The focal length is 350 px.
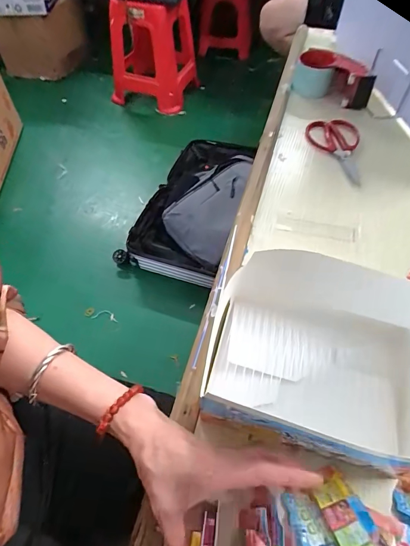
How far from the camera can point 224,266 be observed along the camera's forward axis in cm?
46.3

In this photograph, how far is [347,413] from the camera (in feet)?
1.167

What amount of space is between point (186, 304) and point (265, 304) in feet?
2.548

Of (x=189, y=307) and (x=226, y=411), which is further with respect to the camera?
(x=189, y=307)

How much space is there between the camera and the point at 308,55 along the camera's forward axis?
0.705 metres

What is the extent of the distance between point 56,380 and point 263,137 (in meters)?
0.542

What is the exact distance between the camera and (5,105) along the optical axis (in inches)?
68.30

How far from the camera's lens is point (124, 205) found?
1.530 m

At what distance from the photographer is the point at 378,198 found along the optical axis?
1.885 feet

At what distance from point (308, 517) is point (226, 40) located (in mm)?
2213

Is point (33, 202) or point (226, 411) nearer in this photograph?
point (226, 411)

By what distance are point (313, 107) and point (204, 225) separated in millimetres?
561

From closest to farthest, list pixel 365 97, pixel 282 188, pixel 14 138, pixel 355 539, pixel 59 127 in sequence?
pixel 355 539, pixel 282 188, pixel 365 97, pixel 14 138, pixel 59 127

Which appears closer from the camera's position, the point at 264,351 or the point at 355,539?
the point at 355,539

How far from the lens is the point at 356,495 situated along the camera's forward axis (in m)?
0.325

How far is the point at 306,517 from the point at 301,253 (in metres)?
0.244

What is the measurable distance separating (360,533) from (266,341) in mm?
187

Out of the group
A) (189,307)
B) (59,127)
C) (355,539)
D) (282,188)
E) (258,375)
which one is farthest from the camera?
(59,127)

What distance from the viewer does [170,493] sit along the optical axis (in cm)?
28.1

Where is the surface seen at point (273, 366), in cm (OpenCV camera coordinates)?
(7.6, 10.3, 38.6)

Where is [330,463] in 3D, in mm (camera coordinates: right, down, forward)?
(123, 188, 344)

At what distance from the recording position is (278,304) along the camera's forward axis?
411 millimetres

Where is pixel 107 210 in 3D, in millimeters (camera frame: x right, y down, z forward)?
(-414, -264, 1488)
